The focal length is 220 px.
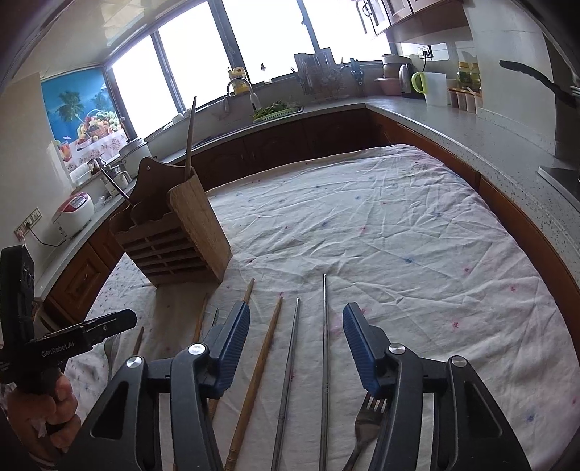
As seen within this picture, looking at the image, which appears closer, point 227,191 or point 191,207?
point 191,207

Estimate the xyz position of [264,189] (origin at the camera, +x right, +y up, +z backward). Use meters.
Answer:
(-0.067, 0.129, -0.473)

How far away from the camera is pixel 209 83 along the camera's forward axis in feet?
4.841

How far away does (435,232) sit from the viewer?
24.3 centimetres

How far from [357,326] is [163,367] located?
85mm

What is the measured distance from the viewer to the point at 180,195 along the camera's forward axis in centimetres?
22.4

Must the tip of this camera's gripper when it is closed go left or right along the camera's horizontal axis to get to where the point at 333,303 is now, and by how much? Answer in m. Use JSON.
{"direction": "right", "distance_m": 0.038}

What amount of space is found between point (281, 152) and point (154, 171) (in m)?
1.051

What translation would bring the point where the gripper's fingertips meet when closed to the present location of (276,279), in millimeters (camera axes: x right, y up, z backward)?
(-23, 0, -136)

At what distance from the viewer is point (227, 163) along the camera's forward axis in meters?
1.248

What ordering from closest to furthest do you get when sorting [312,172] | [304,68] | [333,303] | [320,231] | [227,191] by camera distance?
[333,303] < [320,231] < [312,172] < [227,191] < [304,68]

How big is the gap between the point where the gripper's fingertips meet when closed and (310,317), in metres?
0.091

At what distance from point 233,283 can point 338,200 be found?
0.212 meters

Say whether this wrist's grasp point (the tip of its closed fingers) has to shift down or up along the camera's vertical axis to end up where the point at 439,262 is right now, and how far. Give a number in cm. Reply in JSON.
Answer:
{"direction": "up", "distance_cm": 2.1}

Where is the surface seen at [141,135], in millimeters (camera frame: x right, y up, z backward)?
(-1638, 1210, -1743)

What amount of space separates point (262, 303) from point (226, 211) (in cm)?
26.6

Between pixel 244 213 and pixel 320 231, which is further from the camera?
pixel 244 213

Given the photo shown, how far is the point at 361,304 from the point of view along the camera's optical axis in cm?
20.8

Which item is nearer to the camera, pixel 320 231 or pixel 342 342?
pixel 342 342

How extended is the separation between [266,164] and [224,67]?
1.156m

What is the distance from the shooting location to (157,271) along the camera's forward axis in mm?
293

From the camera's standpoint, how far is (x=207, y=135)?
1.605 metres

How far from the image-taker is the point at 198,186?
258 millimetres

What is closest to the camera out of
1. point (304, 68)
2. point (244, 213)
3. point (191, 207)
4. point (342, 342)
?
point (342, 342)

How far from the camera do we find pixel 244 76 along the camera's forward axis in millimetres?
1330

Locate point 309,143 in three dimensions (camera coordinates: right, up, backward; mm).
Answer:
(82, 587, -1151)

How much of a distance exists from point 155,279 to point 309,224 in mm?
260
